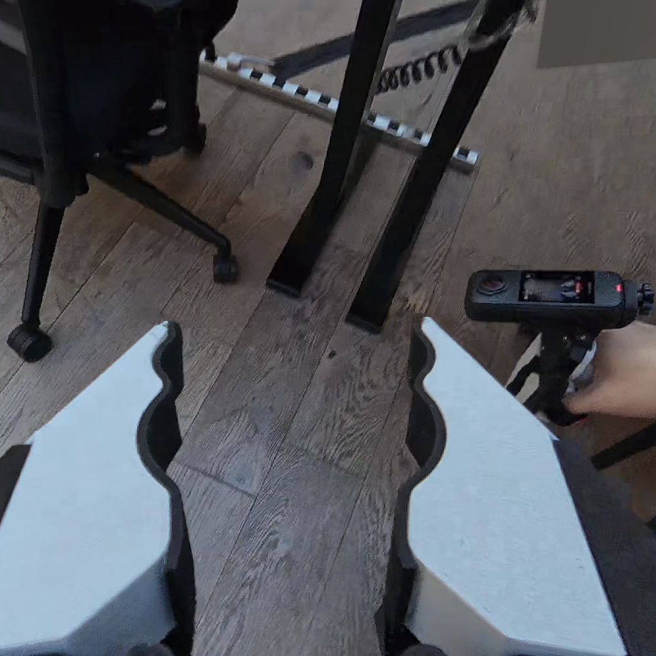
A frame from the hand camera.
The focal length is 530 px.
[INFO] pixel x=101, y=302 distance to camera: 41.2 in.
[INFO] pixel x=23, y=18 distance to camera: 20.8 in.
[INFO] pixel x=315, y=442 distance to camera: 38.6 in.
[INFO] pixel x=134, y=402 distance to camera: 3.9 in.
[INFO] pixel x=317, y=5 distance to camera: 66.6 in.
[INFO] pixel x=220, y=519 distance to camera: 34.5 in.
